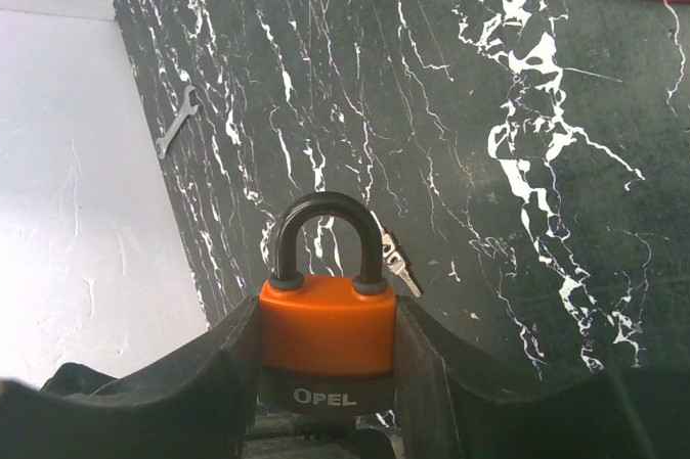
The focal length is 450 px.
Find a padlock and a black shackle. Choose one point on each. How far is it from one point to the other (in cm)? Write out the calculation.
Padlock: at (328, 314), depth ~ 12.8 cm
Black shackle: at (325, 203), depth ~ 12.4 cm
Offset across the image ~ 3.1 cm
Depth offset = 12.8 - 12.4 = 0.4 cm
Total distance = sqrt(offset across the image**2 + depth offset**2) = sqrt(3.1**2 + 0.4**2) = 3.1 cm
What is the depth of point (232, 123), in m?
0.523
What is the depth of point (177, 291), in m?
0.757
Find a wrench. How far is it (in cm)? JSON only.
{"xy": [189, 107], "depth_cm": 59.1}
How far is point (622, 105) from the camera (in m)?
0.224
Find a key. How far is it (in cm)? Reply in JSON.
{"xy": [397, 266], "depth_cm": 36.5}
